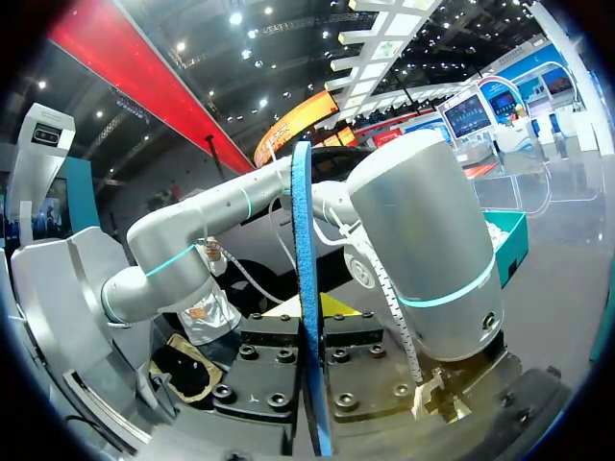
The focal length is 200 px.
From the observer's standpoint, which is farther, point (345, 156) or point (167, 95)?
point (167, 95)

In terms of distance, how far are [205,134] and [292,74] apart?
334.0 centimetres

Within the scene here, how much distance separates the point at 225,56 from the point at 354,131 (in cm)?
505.1

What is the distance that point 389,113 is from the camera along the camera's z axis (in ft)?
22.546

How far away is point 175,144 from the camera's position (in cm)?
530.1

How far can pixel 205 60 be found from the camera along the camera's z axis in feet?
11.276

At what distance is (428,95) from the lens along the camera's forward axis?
6.266 m

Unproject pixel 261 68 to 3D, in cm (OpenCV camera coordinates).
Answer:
(-141.8, -431.7, 445.8)

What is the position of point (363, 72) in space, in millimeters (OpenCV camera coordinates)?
(1804, -5194, 5570)

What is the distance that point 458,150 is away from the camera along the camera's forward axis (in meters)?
5.174

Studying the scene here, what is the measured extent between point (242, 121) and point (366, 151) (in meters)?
5.235

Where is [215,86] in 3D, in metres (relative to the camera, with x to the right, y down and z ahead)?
(-2.699, -3.767, 4.336)

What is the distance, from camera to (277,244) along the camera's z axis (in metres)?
2.629

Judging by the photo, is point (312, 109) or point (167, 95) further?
point (312, 109)

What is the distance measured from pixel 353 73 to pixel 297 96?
215.7cm

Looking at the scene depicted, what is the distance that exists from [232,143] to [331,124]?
3563 mm

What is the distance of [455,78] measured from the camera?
5.518 m

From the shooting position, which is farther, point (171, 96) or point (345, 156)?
point (171, 96)

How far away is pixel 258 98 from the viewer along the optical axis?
550.3 centimetres

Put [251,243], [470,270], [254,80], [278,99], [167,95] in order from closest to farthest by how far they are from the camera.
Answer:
[470,270] → [251,243] → [167,95] → [254,80] → [278,99]

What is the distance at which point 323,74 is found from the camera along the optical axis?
5537 mm

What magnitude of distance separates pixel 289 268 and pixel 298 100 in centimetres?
611.0

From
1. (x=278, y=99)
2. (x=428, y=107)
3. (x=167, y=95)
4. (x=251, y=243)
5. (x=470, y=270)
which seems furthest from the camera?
(x=428, y=107)
